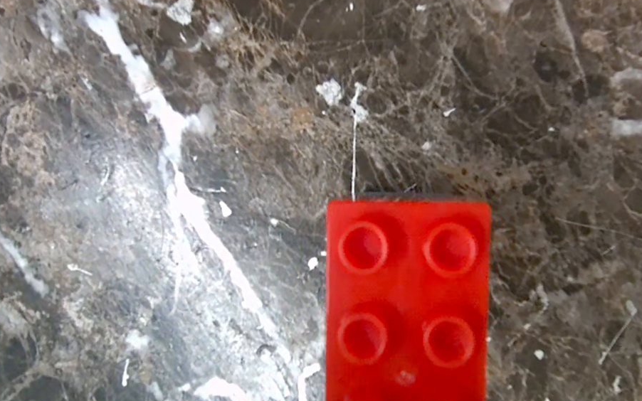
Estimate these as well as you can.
In camera coordinates, the surface at [259, 326] has a depth of 18.7 centimetres.
The z-distance from the camera to the surface at [487, 67] is 17.1 centimetres.
The surface at [300, 120] and the surface at [21, 367] are 14.6 centimetres apart.
The distance between the camera and the surface at [539, 190] comes out to 16.9 centimetres.
